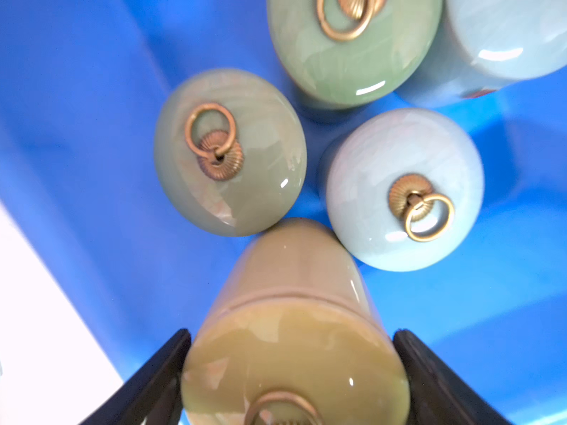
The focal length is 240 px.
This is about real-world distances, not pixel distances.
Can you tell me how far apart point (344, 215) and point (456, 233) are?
5.6 centimetres

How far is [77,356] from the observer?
26.3 centimetres

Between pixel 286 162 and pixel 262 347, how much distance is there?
0.247 feet

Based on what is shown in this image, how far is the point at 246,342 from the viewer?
0.243 feet

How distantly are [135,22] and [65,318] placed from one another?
27.3 cm

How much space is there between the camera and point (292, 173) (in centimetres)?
11.9

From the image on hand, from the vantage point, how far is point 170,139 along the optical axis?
0.382 feet

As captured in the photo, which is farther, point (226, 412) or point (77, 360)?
point (77, 360)

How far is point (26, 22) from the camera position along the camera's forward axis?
0.368 ft

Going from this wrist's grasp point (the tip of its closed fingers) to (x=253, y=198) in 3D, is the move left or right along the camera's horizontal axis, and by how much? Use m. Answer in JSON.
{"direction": "left", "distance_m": 0.018}

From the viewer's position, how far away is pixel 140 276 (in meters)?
0.12

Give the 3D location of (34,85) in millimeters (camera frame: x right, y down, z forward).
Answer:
(-108, -51, 106)

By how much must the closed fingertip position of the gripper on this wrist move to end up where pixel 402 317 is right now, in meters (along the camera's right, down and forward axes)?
(0.080, 0.020, 0.069)

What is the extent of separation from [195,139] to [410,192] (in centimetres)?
10.3

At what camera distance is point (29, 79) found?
10.5 cm

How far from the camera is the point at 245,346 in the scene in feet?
0.24

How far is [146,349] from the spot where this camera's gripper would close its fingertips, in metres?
0.06

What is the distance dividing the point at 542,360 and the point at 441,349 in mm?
42

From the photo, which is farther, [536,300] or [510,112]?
[510,112]

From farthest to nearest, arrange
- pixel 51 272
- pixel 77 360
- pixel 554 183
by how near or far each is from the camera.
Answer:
pixel 77 360
pixel 554 183
pixel 51 272

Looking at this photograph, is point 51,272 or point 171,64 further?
point 171,64

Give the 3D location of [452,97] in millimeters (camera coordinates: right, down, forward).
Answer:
(109, -70, 148)

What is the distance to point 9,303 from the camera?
253 mm

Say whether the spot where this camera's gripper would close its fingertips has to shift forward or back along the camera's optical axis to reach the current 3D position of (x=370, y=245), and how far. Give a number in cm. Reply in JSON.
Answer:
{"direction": "forward", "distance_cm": 2.8}

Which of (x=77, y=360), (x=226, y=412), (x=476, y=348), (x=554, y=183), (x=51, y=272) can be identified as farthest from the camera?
(x=77, y=360)

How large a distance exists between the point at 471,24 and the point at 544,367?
15.1cm

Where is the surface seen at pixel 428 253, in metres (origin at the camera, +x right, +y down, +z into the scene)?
(0.076, 0.020, 0.122)
